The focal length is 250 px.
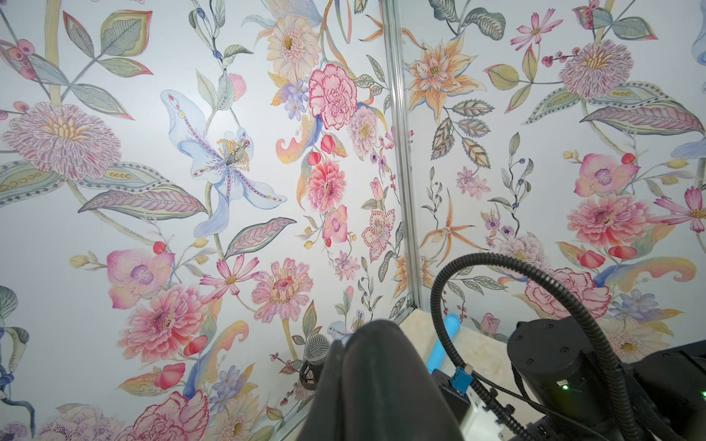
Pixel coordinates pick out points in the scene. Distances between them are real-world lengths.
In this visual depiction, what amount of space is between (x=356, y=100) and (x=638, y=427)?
0.70m

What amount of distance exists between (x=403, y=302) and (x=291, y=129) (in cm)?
68.4

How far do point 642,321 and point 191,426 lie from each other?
92.3cm

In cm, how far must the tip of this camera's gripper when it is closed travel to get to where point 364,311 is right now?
70.4

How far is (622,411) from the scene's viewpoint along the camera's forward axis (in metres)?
0.18

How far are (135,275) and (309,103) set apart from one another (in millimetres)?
459

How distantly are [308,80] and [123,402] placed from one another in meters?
0.65

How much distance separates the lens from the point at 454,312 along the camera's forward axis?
848mm

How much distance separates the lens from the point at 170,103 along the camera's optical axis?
0.41 metres

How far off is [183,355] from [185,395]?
0.227 ft

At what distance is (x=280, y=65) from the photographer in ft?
1.75

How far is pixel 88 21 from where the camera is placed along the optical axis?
338 millimetres

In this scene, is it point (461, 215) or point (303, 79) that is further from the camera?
point (461, 215)

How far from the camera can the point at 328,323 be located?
664mm

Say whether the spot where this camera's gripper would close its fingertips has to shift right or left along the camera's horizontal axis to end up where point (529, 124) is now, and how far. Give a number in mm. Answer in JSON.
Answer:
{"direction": "right", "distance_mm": 419}

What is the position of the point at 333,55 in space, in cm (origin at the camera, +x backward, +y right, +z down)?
(-62.7, -4.0, -37.8)

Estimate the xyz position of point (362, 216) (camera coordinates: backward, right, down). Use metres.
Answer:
(-0.730, 0.037, 0.004)

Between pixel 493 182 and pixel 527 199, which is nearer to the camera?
pixel 527 199

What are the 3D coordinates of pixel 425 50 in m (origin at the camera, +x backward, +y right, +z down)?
(-0.702, 0.216, -0.438)

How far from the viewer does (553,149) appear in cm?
55.6

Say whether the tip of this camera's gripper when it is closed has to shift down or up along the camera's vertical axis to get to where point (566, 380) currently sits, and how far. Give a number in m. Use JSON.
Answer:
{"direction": "down", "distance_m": 0.069}

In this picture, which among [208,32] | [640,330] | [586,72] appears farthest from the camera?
[640,330]

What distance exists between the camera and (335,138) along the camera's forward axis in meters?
0.65

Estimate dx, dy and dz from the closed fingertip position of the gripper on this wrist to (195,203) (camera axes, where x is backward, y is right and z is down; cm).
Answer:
(-34.1, -27.1, -7.0)

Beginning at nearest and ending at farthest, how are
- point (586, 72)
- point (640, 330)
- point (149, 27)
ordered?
point (149, 27) → point (586, 72) → point (640, 330)

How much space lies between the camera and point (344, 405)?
0.210ft

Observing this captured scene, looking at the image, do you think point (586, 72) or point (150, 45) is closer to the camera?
point (150, 45)
